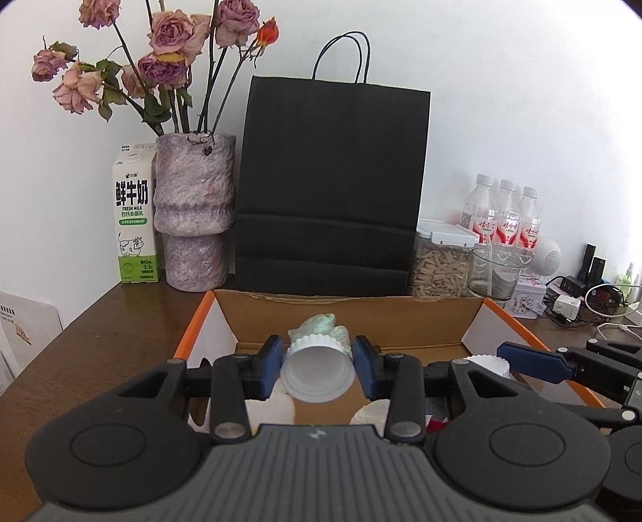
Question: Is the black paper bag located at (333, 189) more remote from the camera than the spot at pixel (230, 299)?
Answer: yes

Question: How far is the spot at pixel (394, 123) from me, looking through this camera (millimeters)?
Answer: about 365 mm

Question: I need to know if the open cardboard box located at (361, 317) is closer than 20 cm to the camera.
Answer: no

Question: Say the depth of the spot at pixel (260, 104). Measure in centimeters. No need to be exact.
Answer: about 36 cm

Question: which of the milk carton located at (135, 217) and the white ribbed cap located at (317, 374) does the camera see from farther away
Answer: the milk carton

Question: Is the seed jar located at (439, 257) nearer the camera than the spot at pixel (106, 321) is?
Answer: no

